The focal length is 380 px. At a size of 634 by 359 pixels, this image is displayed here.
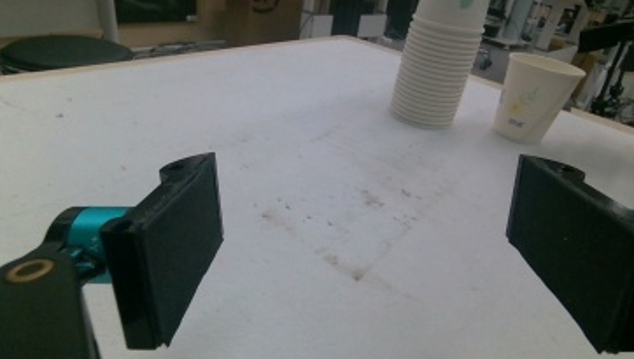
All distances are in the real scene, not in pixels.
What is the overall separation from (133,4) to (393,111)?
255.6cm

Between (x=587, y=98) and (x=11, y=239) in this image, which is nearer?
(x=11, y=239)

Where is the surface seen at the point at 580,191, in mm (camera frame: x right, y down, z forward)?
(56, 3, 78)

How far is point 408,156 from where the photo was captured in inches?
13.17

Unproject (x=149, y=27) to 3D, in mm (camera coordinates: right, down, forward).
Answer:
(-1104, -1010, 2526)

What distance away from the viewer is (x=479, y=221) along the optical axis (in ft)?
0.87

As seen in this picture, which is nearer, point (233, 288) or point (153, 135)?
point (233, 288)

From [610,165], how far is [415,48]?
24.1 centimetres

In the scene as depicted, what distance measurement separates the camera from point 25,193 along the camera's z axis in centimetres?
23.1

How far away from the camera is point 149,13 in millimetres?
2494

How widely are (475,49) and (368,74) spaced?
7.49 inches

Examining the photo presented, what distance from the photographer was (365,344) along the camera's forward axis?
0.17 metres

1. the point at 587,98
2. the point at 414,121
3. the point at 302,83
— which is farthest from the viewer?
the point at 587,98

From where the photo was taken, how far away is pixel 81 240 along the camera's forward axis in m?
0.07

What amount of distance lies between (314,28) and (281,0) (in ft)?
1.49

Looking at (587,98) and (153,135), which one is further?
(587,98)

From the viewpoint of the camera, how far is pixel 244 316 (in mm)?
179

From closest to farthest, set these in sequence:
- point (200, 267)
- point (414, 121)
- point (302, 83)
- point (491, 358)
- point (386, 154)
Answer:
point (200, 267) → point (491, 358) → point (386, 154) → point (414, 121) → point (302, 83)

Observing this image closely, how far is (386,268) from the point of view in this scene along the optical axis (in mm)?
215

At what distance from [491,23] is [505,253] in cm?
430.0

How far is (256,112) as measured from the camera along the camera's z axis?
0.37 meters

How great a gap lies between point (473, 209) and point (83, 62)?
3.544ft

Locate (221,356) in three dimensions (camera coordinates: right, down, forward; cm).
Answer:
(-4.0, 7.4, 16.1)
